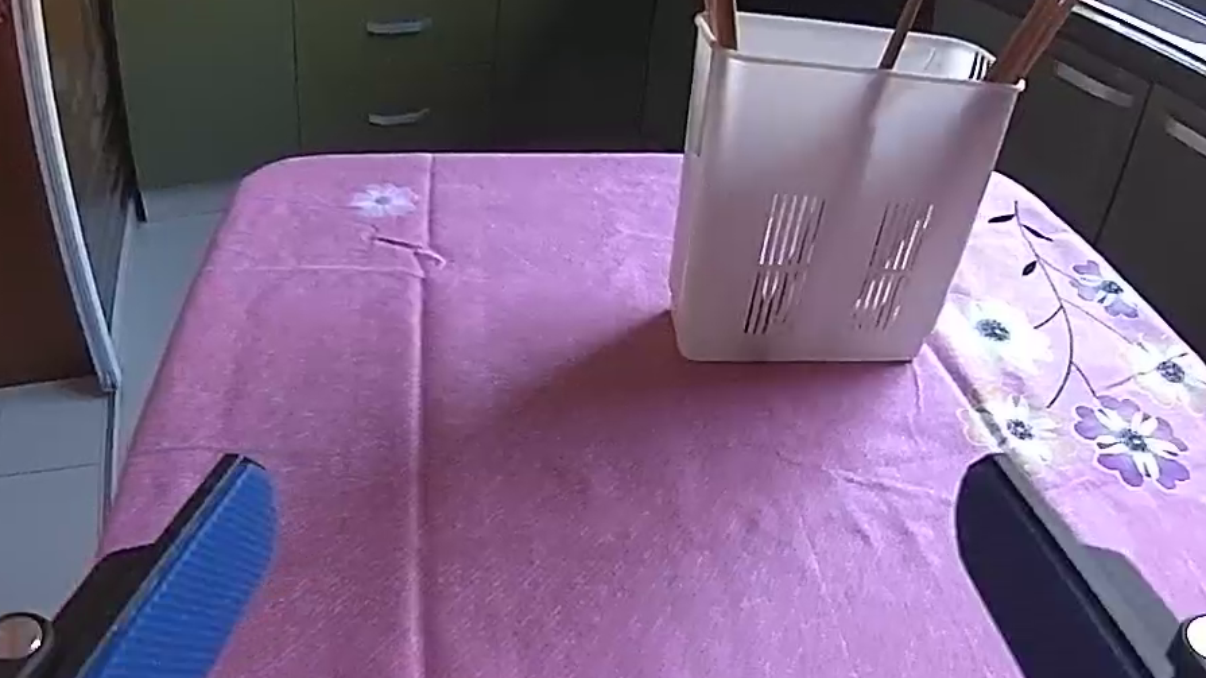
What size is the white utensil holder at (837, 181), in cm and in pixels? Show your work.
Actual size ≈ 16.5 cm
Edges: (824, 360), (862, 27)
Size in the image = √((862 - 824)² + (360 - 27)²) = 335 px
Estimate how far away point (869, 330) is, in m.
0.40
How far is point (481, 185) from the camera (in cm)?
53.7
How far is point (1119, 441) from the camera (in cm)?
36.5
